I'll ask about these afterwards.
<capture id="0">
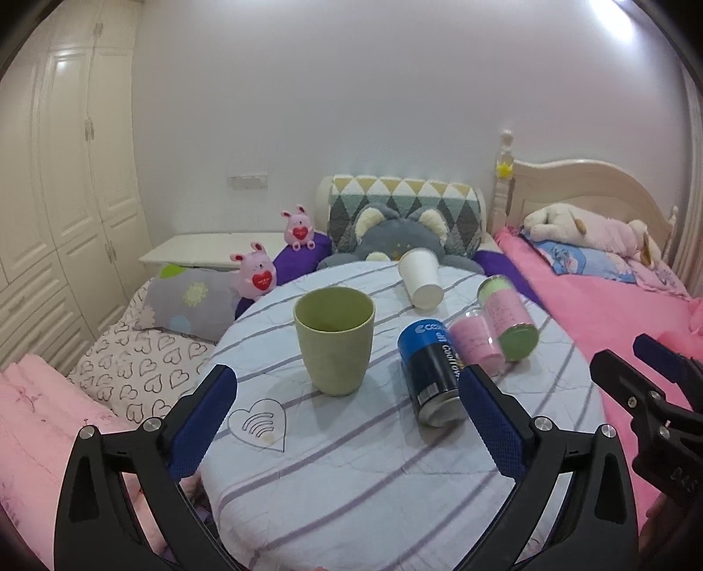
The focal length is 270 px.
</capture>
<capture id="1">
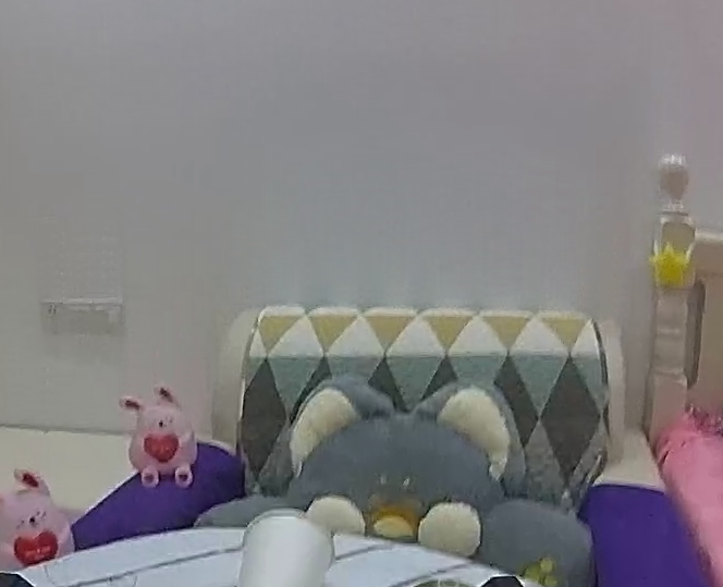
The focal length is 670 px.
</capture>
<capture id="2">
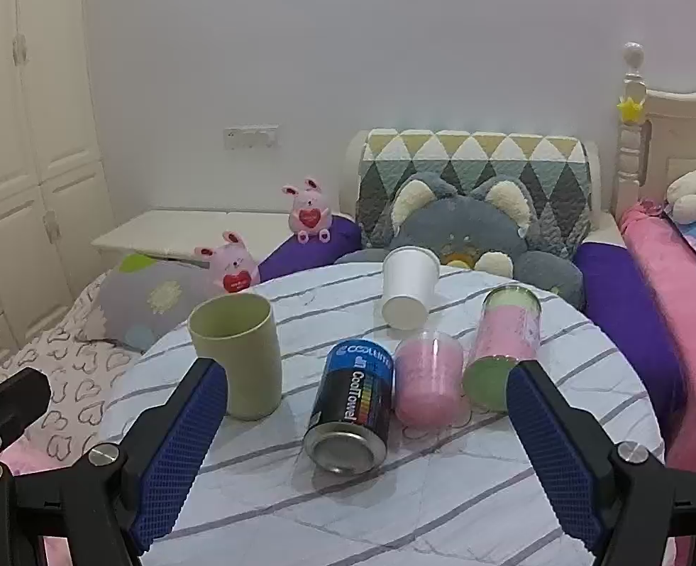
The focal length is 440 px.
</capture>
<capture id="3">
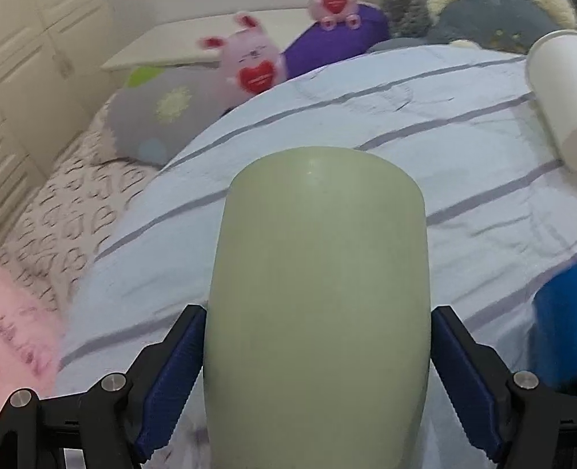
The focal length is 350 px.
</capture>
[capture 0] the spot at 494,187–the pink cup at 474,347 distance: 46.0 inches
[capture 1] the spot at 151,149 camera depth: 55.3 inches
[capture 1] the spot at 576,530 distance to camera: 34.9 inches
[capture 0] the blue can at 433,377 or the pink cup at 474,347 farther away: the pink cup
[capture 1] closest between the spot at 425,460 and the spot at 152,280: the spot at 425,460
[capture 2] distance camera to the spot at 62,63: 60.7 inches
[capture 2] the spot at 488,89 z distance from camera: 46.0 inches
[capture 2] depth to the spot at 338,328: 20.7 inches
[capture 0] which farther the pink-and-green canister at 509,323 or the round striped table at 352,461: the pink-and-green canister
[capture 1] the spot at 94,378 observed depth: 60.5 inches
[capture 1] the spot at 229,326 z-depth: 56.5 inches
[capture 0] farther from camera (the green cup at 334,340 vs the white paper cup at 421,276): the white paper cup
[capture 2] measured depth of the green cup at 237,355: 14.0 inches
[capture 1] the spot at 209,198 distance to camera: 54.9 inches
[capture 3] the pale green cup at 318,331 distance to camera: 3.5 inches
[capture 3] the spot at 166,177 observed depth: 9.6 inches
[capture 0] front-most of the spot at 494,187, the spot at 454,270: the spot at 454,270
